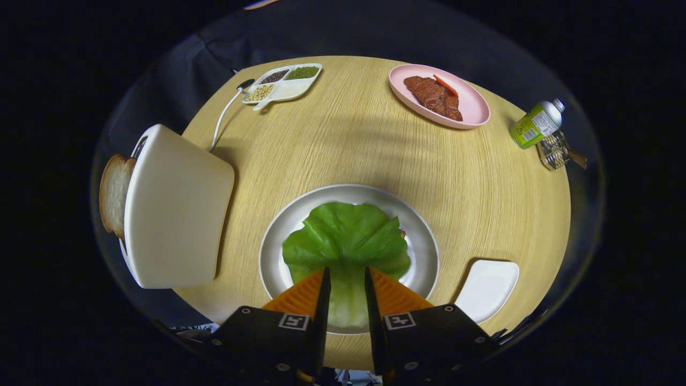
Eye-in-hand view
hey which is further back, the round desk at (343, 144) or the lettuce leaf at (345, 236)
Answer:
The round desk
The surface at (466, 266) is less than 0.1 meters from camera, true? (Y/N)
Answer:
N
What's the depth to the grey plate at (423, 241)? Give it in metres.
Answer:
Roughly 0.183 meters
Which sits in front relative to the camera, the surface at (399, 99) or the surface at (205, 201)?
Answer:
The surface at (205, 201)
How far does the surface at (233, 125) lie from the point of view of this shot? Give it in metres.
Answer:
Roughly 0.283 meters
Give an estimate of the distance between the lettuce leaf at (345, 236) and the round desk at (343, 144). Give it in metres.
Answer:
Roughly 0.150 meters
